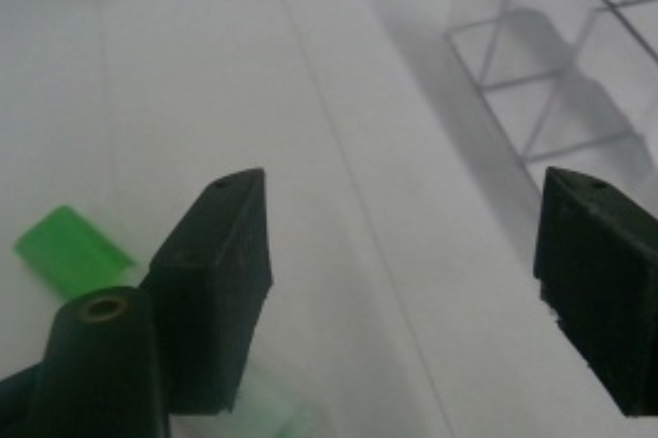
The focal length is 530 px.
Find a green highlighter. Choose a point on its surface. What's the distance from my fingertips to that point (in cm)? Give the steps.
Where the fingertips would meet: at (397, 219), depth ≈ 11.2 cm
Green highlighter: at (67, 250), depth ≈ 18.3 cm
Ahead = object depth − fingertip depth = 18.3 − 11.2 = 7.1 cm
Right of the fingertips ≈ -10.9 cm
Down from the fingertips ≈ 1.6 cm
Distance = √(ahead² + right² + down²) = √(7.1² + (-10.9)² + 1.6²) = 13.1 cm
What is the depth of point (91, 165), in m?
0.22
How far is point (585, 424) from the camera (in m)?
0.17
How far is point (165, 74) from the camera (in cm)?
24.9
